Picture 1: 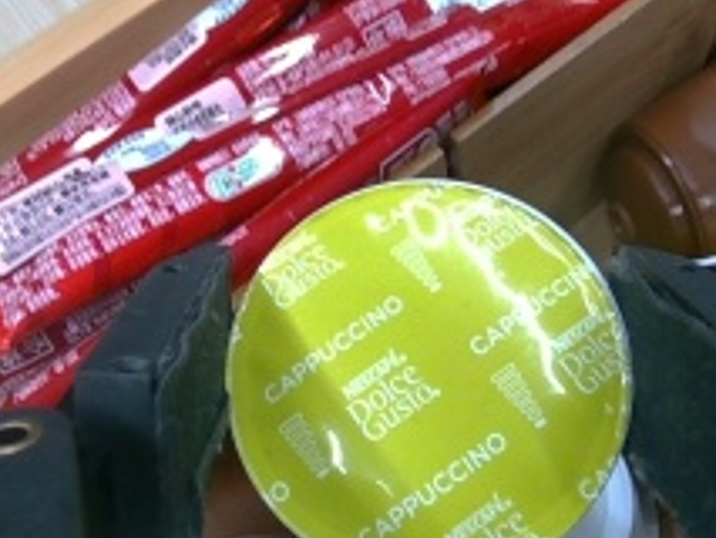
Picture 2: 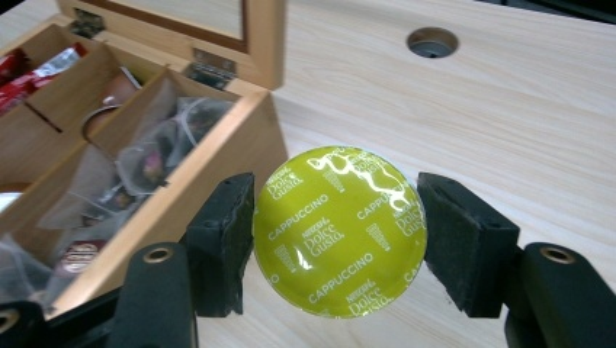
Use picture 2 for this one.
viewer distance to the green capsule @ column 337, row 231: 81 mm.
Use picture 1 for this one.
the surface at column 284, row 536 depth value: 110 mm.
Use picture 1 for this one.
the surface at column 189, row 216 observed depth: 116 mm.
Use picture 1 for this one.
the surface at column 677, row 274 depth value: 85 mm.
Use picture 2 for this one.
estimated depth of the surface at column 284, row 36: 181 mm.
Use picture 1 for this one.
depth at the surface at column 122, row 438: 67 mm.
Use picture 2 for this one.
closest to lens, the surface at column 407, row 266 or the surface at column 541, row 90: The surface at column 407, row 266.
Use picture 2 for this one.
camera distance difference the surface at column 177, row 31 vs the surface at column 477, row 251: 143 mm.
